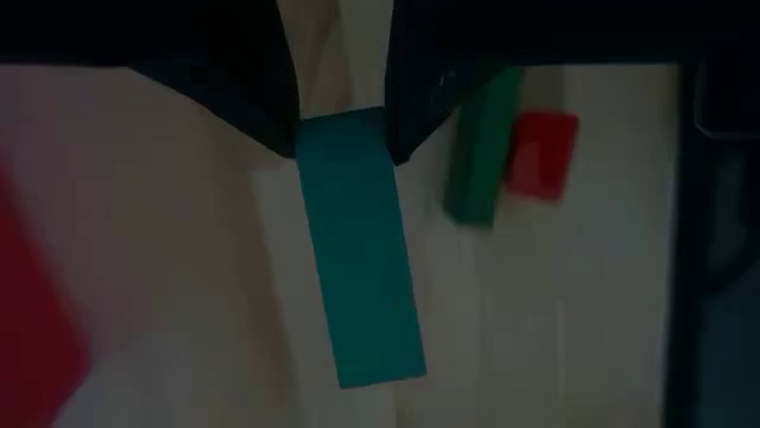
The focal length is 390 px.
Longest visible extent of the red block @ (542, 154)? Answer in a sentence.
I'd guess 33 mm.
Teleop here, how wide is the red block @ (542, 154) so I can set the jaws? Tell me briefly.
22 mm or so.
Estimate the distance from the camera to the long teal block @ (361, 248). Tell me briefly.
100 mm, roughly.
